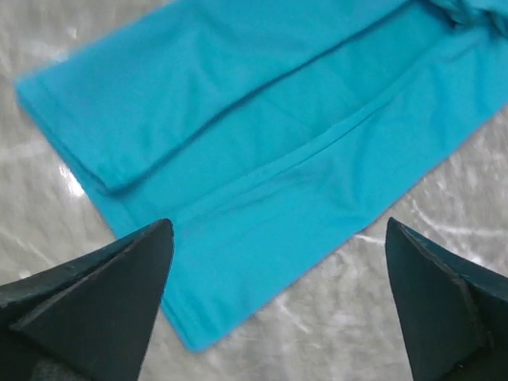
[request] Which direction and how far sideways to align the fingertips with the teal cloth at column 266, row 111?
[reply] Left: 1.6 centimeters
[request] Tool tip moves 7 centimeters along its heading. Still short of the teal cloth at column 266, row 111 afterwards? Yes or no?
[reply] Yes
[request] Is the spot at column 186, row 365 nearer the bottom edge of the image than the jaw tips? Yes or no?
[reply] Yes
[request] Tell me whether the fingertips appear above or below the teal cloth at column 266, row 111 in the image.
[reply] Below
